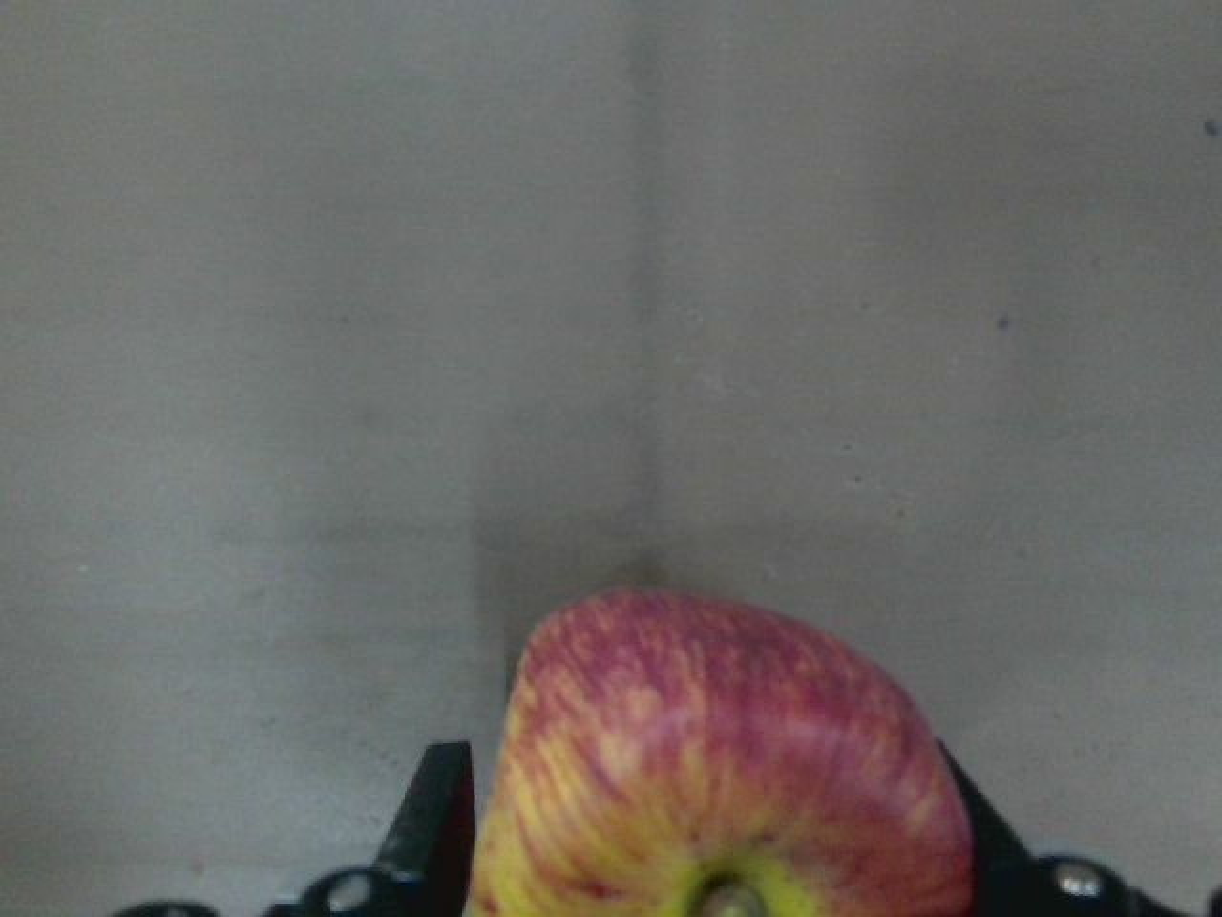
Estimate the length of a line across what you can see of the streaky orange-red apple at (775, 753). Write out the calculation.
True span ~ 5.5 cm
Opposite edges: (499, 753), (942, 753)
Span in pixels = 942 - 499 = 443 px
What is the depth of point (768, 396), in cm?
15.6
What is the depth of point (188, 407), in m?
0.161
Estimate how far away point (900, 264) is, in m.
0.153
